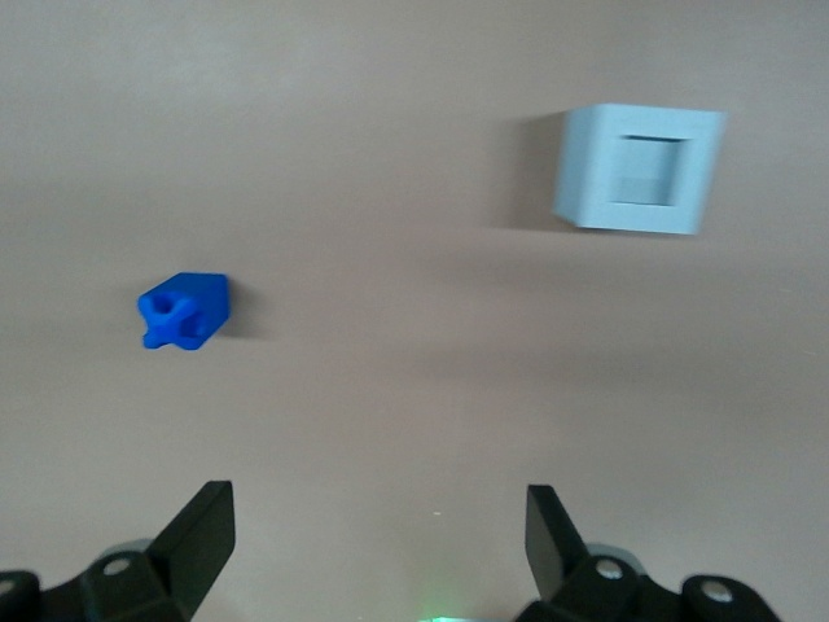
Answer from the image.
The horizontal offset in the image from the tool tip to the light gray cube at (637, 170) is 17.7 cm to the right.
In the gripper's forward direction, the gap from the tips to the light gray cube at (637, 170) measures 24.9 cm.
